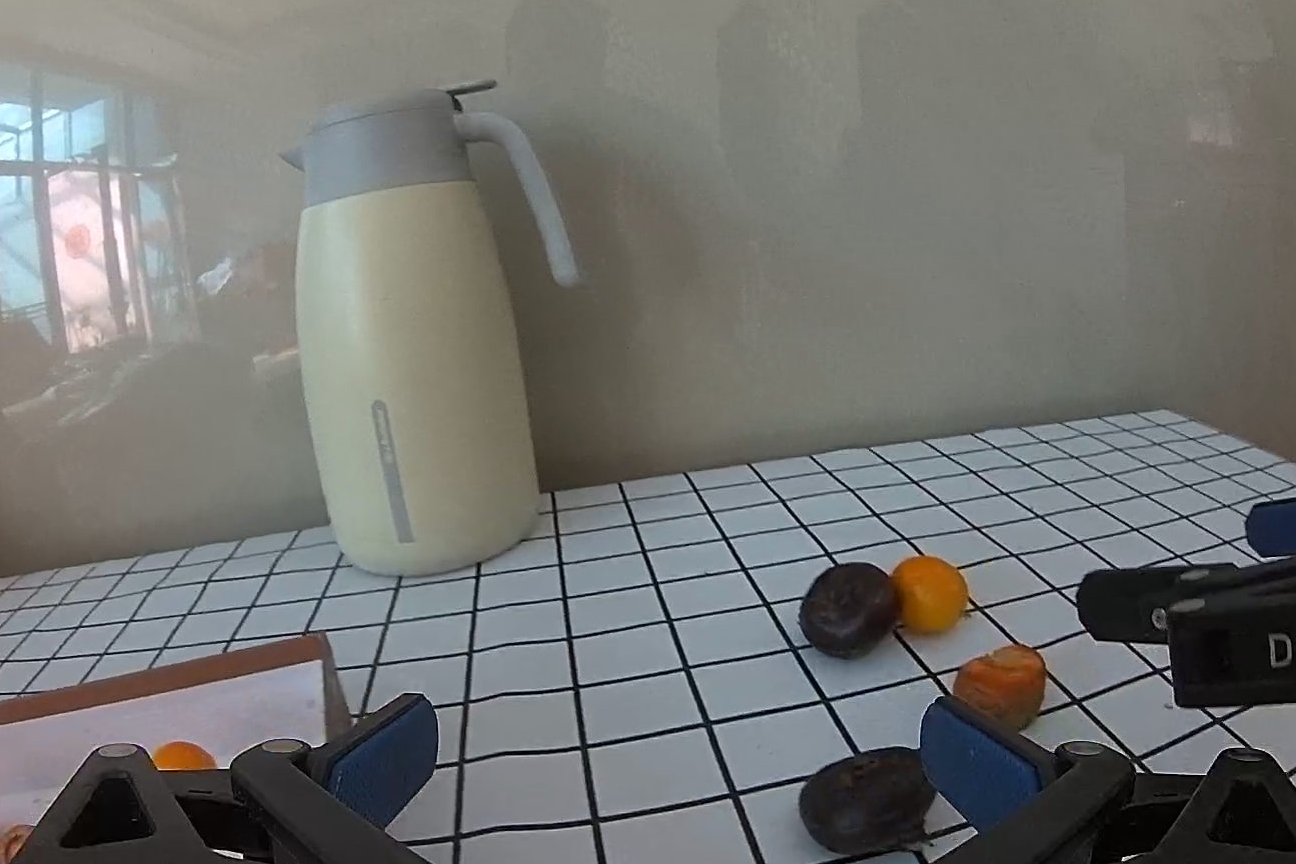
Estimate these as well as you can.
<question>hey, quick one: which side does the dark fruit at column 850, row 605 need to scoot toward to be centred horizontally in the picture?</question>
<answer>left</answer>
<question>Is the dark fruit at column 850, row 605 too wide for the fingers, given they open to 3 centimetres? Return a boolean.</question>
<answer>true</answer>
